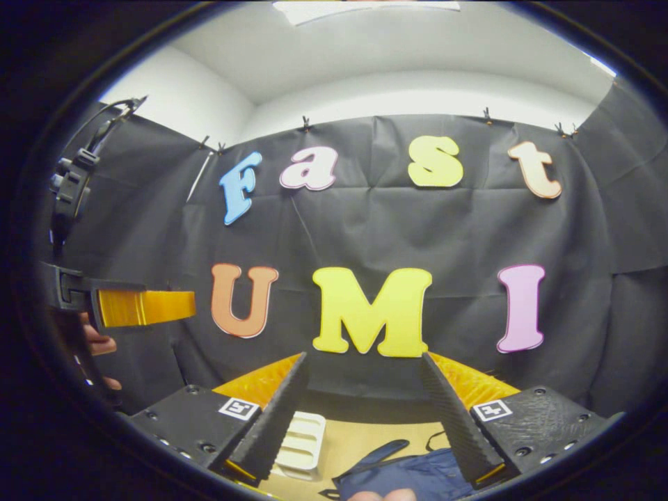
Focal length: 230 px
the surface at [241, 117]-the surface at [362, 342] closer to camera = surface at [362, 342]
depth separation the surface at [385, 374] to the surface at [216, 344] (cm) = 15
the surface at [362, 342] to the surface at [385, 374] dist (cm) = 14
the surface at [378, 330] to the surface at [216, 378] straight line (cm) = 66
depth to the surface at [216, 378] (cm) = 66
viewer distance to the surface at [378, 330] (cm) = 61
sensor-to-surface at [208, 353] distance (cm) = 70
